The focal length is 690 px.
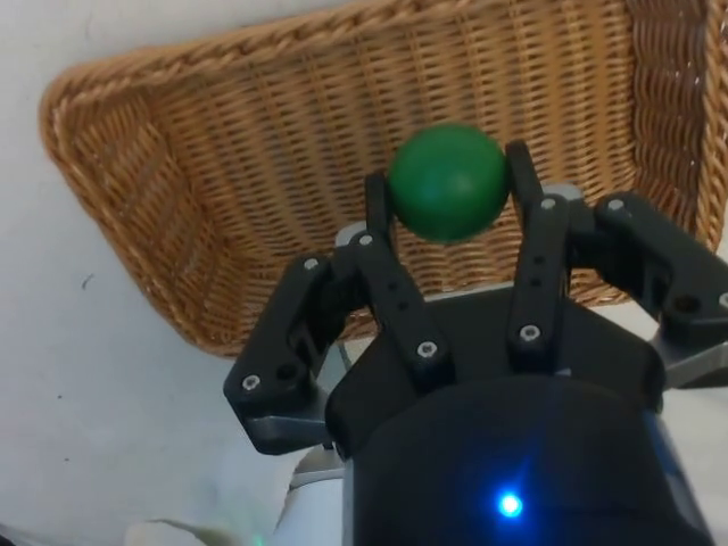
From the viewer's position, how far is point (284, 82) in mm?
342

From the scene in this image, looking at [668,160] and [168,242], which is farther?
[168,242]

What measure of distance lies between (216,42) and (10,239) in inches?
8.97

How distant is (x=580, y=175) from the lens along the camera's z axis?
1.242 ft

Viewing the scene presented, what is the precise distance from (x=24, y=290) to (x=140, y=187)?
0.525 feet

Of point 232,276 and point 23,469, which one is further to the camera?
point 23,469

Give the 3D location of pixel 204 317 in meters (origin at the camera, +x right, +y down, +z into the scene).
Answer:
(-0.094, 0.019, 0.400)

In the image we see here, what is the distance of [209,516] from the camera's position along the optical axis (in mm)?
635

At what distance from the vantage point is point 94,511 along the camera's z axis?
64.3cm

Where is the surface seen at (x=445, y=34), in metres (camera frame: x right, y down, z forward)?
(0.037, -0.118, 0.328)

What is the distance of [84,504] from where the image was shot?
0.634m

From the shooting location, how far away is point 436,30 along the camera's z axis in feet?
1.071

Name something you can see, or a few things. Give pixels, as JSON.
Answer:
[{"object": "green ball", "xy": [447, 183]}]

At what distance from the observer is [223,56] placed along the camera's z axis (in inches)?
11.06

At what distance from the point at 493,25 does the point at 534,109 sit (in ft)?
0.166

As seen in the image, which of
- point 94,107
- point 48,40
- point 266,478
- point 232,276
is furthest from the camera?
point 266,478

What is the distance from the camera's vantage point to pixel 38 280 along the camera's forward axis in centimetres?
45.0

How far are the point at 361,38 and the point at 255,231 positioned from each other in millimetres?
129
